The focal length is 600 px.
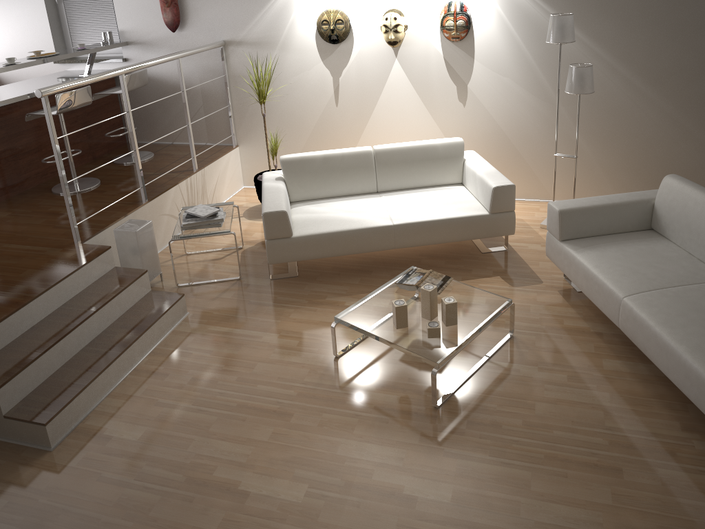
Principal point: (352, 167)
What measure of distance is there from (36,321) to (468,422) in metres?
2.41

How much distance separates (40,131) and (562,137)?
4539 millimetres

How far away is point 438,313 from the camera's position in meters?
3.32

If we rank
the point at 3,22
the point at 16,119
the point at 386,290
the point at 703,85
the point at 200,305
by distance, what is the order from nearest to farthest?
the point at 386,290, the point at 200,305, the point at 703,85, the point at 16,119, the point at 3,22

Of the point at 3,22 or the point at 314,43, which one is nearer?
the point at 314,43

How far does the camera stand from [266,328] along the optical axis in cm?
374

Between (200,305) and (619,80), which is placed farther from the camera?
(619,80)

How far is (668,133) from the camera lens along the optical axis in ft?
16.0

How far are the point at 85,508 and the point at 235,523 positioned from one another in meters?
0.66

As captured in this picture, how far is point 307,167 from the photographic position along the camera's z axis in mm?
4635

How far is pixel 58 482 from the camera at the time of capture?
2679 millimetres

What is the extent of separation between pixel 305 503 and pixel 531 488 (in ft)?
3.06

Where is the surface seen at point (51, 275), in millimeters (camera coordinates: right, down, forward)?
(-1803, 645, 3609)

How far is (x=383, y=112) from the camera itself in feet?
18.2

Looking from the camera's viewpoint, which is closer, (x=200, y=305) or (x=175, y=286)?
(x=200, y=305)

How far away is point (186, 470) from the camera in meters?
2.69

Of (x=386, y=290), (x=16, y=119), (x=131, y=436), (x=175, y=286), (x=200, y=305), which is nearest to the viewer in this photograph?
(x=131, y=436)

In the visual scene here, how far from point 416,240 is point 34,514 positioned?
8.65 feet

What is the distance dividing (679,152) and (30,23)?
640 centimetres

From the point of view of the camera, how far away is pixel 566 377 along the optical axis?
3.12 m

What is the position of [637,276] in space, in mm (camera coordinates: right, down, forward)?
(1543, 587, 3260)

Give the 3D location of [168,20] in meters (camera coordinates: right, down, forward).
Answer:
(-1.77, -1.42, 5.79)

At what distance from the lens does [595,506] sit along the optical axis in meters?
2.39
